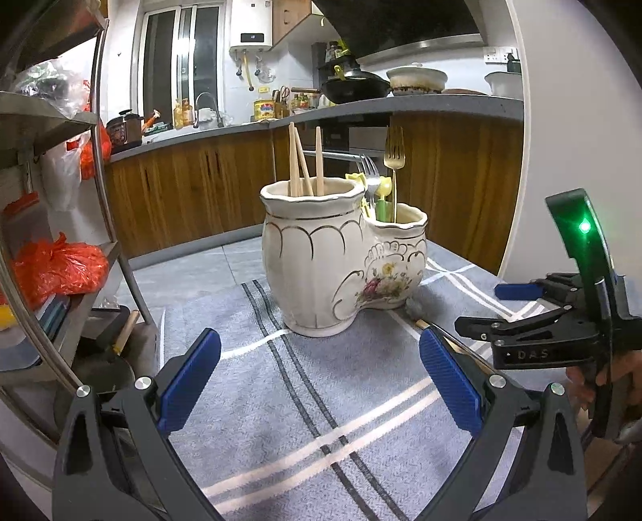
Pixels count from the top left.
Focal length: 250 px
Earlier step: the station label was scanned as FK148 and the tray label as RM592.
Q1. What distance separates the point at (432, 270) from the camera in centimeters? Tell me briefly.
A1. Somewhere near 31.9 cm.

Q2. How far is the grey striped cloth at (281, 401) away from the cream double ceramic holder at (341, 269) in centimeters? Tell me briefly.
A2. Around 11.2 cm.

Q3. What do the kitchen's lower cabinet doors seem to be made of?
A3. They seem to be made of wood.

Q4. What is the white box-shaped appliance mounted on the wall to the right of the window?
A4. A water heater

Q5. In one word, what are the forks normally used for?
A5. Eating

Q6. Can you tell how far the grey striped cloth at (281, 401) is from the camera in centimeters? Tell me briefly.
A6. That's 16.5 cm.

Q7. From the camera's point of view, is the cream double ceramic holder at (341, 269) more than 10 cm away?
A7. Yes

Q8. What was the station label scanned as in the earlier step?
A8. FK148

